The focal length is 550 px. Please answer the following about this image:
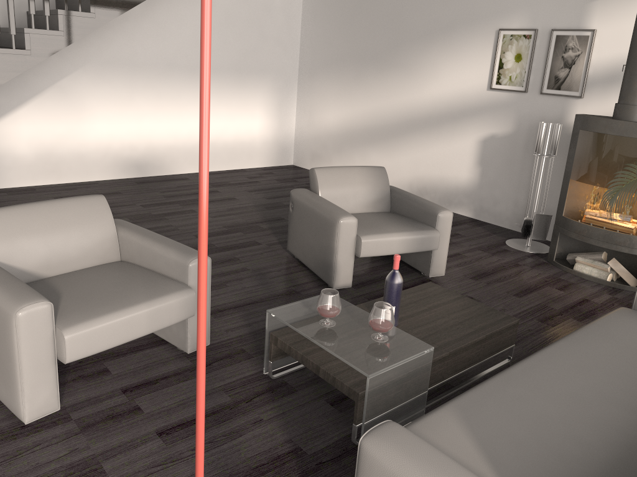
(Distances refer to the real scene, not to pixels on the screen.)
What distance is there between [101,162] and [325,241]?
3.69m

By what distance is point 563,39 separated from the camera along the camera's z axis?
4.92 m

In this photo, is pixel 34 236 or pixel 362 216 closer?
pixel 34 236

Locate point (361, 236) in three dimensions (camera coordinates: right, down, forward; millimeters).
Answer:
(285, 130, 3628)

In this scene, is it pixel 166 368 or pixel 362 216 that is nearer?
pixel 166 368

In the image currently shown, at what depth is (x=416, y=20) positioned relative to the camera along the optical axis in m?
6.13

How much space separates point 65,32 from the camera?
15.8ft

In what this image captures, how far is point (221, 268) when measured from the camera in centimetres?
400

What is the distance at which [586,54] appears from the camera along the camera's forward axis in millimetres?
4783

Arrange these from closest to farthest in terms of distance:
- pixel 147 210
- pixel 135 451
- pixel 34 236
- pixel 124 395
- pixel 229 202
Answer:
pixel 135 451
pixel 124 395
pixel 34 236
pixel 147 210
pixel 229 202

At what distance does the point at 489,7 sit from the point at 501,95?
882 millimetres

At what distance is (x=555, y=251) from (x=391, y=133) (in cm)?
265

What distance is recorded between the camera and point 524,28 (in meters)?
5.19

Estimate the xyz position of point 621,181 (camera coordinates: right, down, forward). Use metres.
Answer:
(2.21, -0.26, 4.03)

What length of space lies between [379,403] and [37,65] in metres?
5.17

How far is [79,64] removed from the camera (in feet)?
19.3

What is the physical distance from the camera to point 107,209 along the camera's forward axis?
2981mm

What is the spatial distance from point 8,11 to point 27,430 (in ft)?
12.2

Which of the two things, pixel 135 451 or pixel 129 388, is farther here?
pixel 129 388

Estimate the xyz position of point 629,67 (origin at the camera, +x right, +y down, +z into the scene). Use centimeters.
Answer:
(224, -108, 397)

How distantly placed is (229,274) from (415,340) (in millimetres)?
1833

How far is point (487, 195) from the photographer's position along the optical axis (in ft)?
18.8

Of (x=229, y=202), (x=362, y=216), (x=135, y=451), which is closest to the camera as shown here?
(x=135, y=451)
